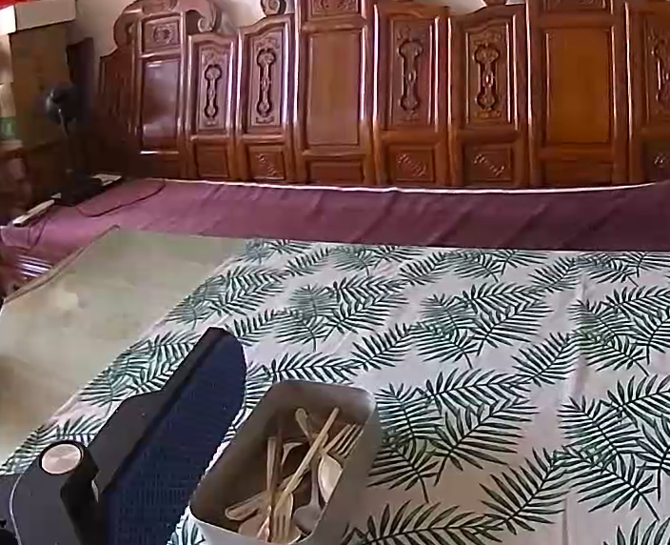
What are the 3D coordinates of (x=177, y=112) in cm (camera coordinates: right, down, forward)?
(-57.1, -52.9, 196.1)

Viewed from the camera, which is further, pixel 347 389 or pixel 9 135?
pixel 9 135

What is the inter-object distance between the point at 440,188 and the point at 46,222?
1216 mm

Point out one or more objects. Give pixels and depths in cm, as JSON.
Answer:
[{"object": "tin", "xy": [285, 538], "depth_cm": 46.4}]

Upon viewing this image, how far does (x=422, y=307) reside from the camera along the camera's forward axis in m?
0.81

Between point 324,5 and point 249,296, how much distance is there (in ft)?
3.53

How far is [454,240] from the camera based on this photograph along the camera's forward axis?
122.5cm

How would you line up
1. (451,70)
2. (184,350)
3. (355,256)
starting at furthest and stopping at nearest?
(451,70), (355,256), (184,350)

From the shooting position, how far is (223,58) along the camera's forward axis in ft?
5.98

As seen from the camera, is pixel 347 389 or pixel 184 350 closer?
pixel 347 389

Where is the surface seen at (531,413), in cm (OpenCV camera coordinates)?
(19.8, 15.3, 58.2)

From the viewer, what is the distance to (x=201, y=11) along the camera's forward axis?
1814 mm

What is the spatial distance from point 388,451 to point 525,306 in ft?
1.02

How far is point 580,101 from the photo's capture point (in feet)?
4.47

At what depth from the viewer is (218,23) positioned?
1.82 meters

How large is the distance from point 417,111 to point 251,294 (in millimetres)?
877

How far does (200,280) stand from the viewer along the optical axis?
1.00 metres

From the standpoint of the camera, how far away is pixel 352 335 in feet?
2.56
